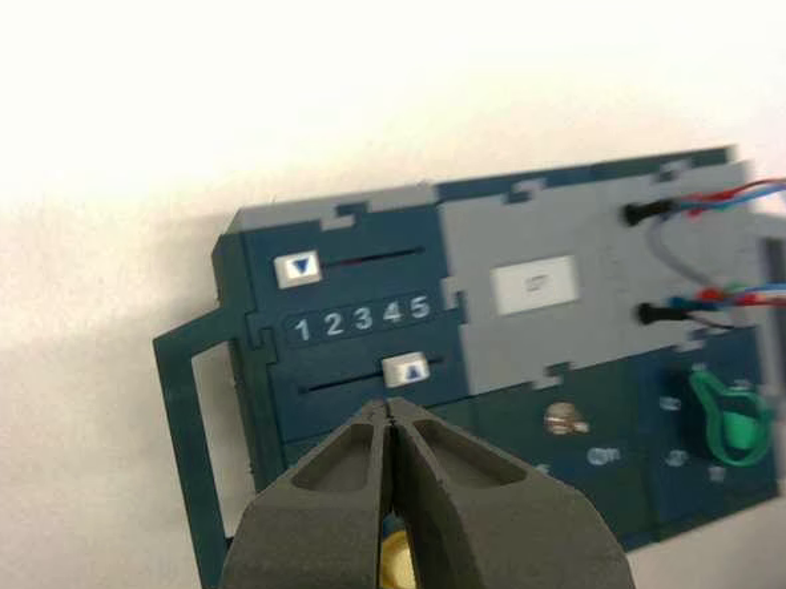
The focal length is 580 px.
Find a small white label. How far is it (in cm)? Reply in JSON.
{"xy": [536, 285], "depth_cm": 30.4}
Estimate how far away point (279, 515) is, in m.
0.08
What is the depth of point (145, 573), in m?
0.34
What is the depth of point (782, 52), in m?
0.47
